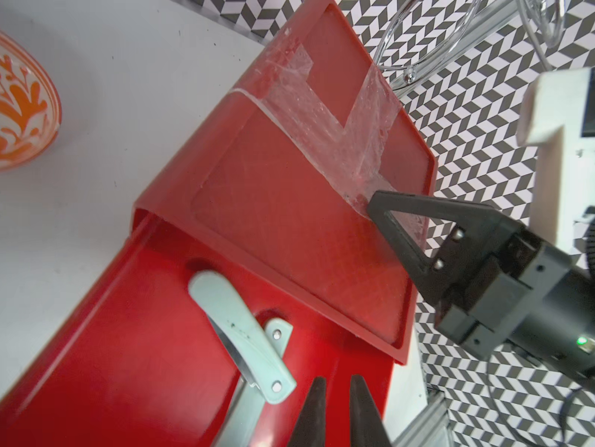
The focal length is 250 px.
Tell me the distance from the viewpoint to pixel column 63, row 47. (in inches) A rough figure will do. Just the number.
11
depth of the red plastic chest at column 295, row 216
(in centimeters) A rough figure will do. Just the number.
14
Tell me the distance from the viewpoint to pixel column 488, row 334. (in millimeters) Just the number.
116
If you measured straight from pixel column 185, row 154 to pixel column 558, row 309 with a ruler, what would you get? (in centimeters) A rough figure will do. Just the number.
20
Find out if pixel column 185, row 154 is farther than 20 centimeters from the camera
No.
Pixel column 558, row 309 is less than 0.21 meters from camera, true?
Yes.
